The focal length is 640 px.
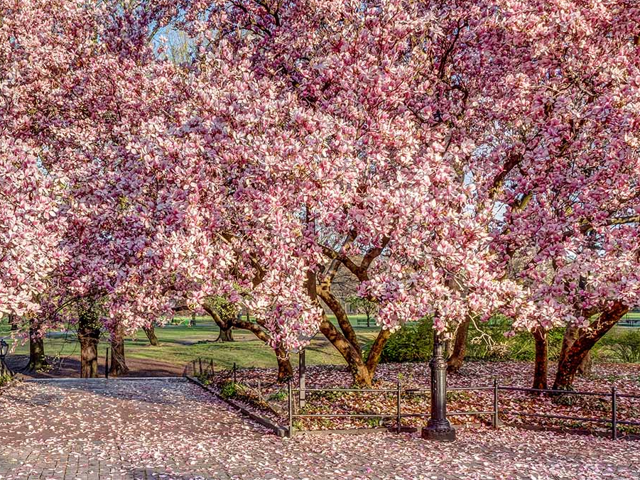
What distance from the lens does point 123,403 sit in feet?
69.4

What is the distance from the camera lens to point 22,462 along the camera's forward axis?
11.4m

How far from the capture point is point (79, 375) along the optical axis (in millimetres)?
34929

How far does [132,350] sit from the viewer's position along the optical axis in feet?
148

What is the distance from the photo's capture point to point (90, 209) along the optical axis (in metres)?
14.4

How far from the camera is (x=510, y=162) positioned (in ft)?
53.4

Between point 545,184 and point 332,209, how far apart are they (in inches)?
234

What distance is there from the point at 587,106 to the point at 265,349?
33.9m

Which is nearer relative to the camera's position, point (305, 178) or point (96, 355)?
point (305, 178)

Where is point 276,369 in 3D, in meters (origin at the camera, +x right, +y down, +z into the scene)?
(-1.86, 5.55, 27.57)

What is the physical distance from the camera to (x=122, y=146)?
15.2 meters

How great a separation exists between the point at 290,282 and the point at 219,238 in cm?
193

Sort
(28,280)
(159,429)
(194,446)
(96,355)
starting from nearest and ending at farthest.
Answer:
(28,280), (194,446), (159,429), (96,355)

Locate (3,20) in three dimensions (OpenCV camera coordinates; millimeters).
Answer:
(-9885, -6860, 19693)

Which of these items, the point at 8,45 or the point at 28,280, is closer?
the point at 28,280

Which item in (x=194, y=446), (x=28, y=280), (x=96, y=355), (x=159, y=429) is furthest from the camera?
(x=96, y=355)

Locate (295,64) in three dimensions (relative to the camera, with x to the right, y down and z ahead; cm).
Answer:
(-61, -426, 1564)

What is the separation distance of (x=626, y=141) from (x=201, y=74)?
29.8 feet

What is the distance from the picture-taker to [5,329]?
233ft

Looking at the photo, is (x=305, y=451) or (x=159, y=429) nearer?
(x=305, y=451)

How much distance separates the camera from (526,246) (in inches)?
631

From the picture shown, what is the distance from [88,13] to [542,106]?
41.6 feet

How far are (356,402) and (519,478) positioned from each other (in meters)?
7.29
